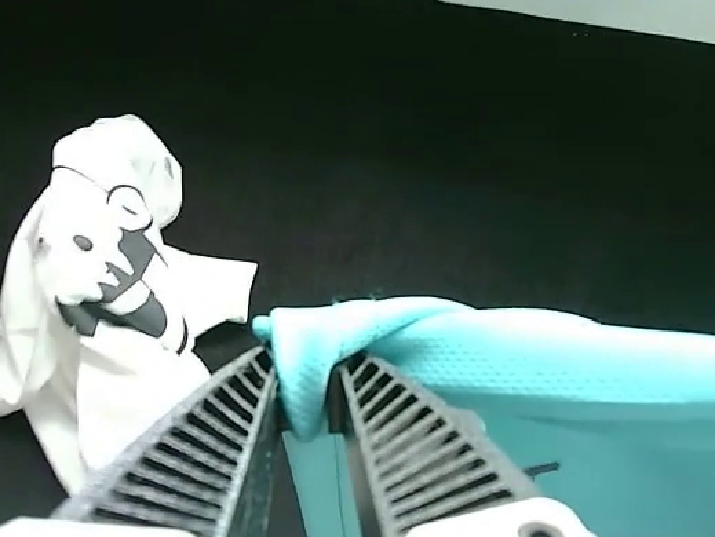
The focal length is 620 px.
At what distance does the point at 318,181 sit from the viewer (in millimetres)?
433

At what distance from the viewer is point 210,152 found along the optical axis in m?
0.449

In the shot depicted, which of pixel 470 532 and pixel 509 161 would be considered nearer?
pixel 470 532

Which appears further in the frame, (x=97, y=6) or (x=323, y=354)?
(x=97, y=6)

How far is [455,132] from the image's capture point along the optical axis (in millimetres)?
449

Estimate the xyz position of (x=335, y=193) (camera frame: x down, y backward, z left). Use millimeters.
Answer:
(-51, -427, 15)

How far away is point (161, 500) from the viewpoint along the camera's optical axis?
0.274ft

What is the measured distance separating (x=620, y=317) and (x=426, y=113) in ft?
0.647

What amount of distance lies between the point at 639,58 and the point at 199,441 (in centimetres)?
48.8

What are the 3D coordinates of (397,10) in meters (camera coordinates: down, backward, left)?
(-0.213, -0.512, -0.033)

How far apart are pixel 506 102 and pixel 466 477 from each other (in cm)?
41.6

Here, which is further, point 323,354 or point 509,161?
point 509,161

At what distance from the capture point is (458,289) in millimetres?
388

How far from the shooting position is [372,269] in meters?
0.398

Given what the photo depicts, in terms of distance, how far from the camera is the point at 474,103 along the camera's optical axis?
461 millimetres

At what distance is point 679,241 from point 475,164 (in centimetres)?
14.0

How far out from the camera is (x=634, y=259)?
394mm
